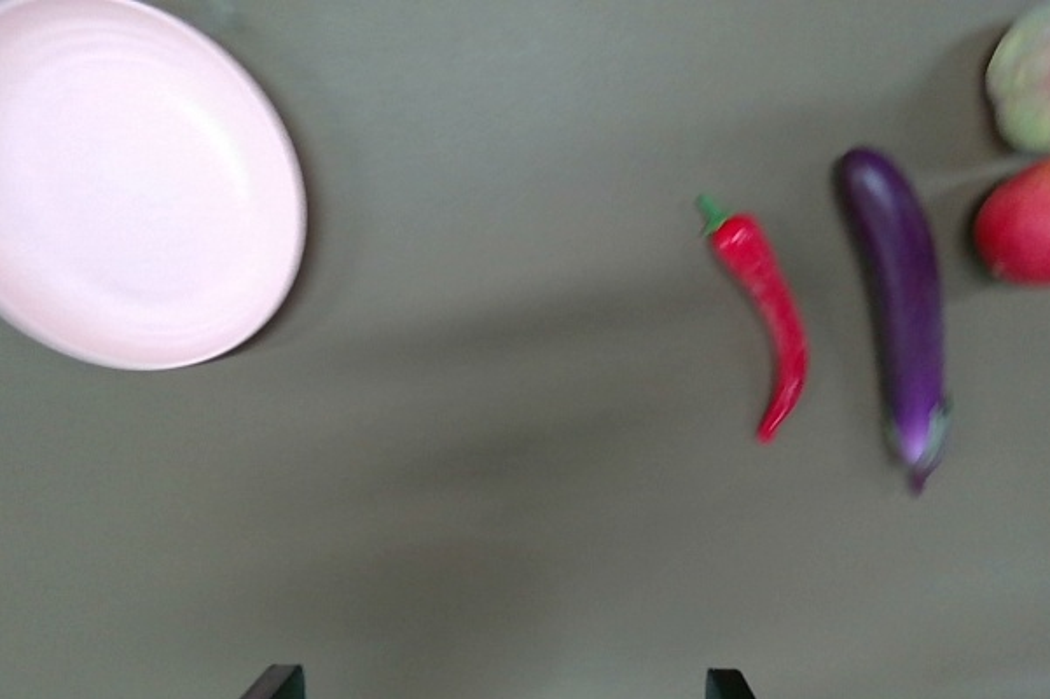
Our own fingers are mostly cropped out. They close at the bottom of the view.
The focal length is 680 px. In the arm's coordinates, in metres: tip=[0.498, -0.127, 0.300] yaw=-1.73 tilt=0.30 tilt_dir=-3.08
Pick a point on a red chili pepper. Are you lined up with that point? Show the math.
Red chili pepper: pixel (738, 236)
Going straight down, the gripper lands at: (501, 350)
Error right in the image ≈ 0.148 m
Error up in the image ≈ 0.071 m
Image right, in the arm's axes = (cos(yaw), sin(yaw)) = (cos(-1.73), sin(-1.73)) = (-0.159, -0.987)
Image up, in the arm's axes = (-sin(yaw), cos(yaw)) = (0.987, -0.159)
Move = error right × image right + error up × image up = 0.148 × (-0.159, -0.987) + 0.071 × (0.987, -0.159) = (0.047, -0.157) m
New position = tip + move = (0.498, -0.127) + (0.047, -0.157) = (0.545, -0.284) m
Length of the move = √(0.047² + (-0.157)²) = 0.164 m
Lined up (within 0.02 m)? 0.164 ≥ 0.02, so no
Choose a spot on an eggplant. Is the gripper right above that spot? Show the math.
Eggplant: pixel (884, 210)
Going straight down, the gripper lands at: (501, 350)
Error right in the image ≈ 0.232 m
Error up in the image ≈ 0.086 m
Image right, in the arm's axes = (cos(yaw), sin(yaw)) = (cos(-1.73), sin(-1.73)) = (-0.159, -0.987)
Image up, in the arm's axes = (-sin(yaw), cos(yaw)) = (0.987, -0.159)
Move = error right × image right + error up × image up = 0.232 × (-0.159, -0.987) + 0.086 × (0.987, -0.159) = (0.048, -0.243) m
New position = tip + move = (0.498, -0.127) + (0.048, -0.243) = (0.546, -0.370) m
Length of the move = √(0.048² + (-0.243)²) = 0.248 m
Lined up (within 0.02 m)? 0.248 ≥ 0.02, so no
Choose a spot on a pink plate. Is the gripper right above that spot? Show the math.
Pink plate: pixel (147, 191)
Going straight down, the gripper lands at: (501, 350)
Error right in the image ≈ -0.201 m
Error up in the image ≈ 0.104 m
Image right, in the arm's axes = (cos(yaw), sin(yaw)) = (cos(-1.73), sin(-1.73)) = (-0.159, -0.987)
Image up, in the arm's axes = (-sin(yaw), cos(yaw)) = (0.987, -0.159)
Move = error right × image right + error up × image up = -0.201 × (-0.159, -0.987) + 0.104 × (0.987, -0.159) = (0.135, 0.182) m
New position = tip + move = (0.498, -0.127) + (0.135, 0.182) = (0.633, 0.055) m
Length of the move = √(0.135² + 0.182²) = 0.227 m
Lined up (within 0.02 m)? 0.227 ≥ 0.02, so no
